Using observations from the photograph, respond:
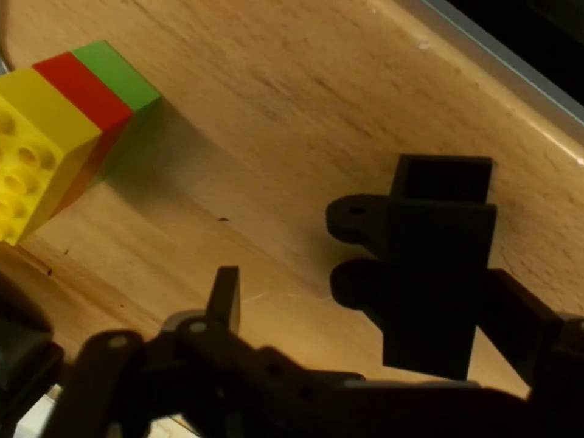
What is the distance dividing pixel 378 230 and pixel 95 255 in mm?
167

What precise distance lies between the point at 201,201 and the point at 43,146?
0.08m

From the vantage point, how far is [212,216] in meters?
0.21

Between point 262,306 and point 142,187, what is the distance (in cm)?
8.4

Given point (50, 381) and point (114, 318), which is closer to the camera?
point (114, 318)

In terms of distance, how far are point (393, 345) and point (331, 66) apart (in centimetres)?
10.8

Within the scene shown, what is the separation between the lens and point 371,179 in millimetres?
172

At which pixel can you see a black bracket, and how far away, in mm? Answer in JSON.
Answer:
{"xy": [437, 286], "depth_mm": 156}

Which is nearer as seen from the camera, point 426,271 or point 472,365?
point 426,271

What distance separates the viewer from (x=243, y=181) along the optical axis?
19.0 centimetres

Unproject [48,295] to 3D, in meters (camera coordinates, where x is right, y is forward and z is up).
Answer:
(-0.161, 0.289, -0.051)

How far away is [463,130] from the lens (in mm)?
152

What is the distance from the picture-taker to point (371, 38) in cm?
14.5

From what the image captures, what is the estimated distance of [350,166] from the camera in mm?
171

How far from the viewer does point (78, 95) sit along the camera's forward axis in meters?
0.15

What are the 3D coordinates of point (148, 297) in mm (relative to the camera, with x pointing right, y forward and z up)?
(-83, 255, -45)

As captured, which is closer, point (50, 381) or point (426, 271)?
point (426, 271)

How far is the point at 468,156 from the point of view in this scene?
156mm
